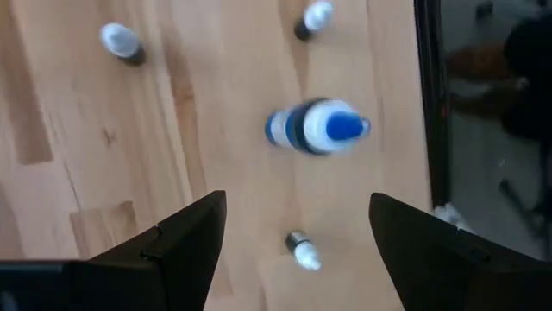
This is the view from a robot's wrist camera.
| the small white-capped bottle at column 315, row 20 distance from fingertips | 14.6cm |
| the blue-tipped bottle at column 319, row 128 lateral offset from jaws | right: 1.1cm |
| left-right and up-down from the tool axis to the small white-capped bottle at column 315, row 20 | right: 1.5cm, up: 8.0cm |
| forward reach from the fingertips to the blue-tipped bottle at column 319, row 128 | 4.4cm |
